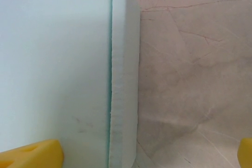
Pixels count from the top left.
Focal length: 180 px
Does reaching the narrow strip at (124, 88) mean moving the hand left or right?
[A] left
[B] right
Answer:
A
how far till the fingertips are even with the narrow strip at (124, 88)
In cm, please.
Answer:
1.4 cm
